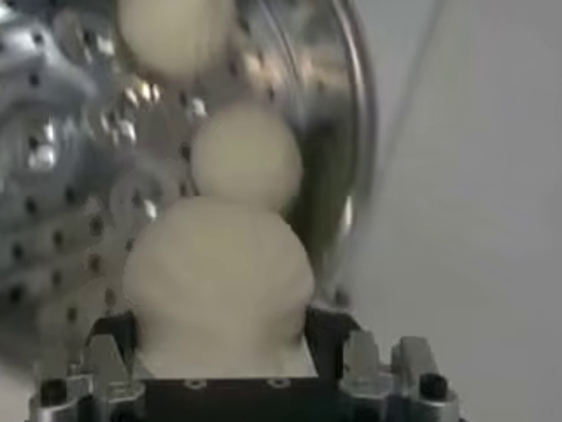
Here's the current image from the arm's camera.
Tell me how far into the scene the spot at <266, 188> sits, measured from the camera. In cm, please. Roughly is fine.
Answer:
About 37 cm
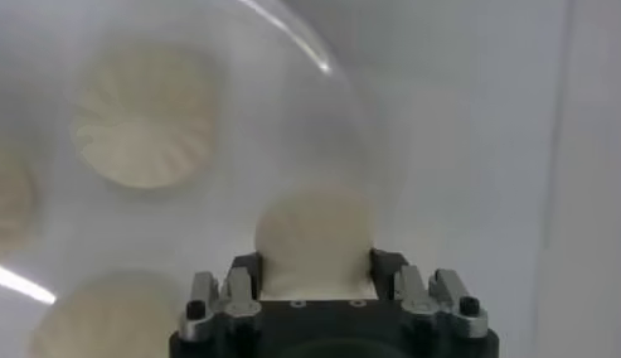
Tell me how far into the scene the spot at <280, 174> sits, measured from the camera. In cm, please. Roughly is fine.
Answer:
About 27 cm
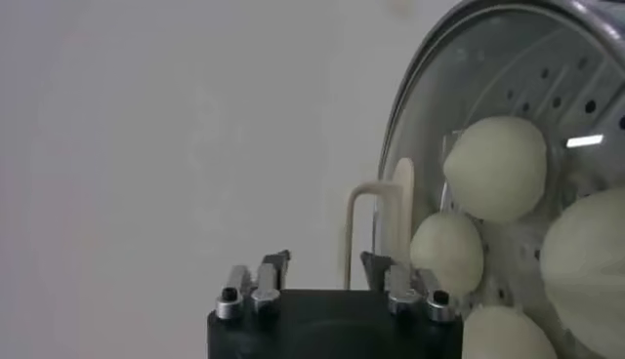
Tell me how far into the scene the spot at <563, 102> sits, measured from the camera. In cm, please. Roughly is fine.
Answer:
About 21 cm
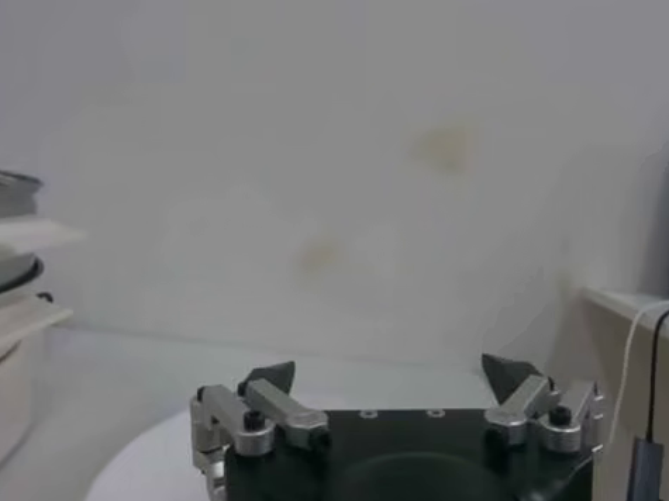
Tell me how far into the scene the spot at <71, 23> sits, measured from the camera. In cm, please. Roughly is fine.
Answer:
About 63 cm
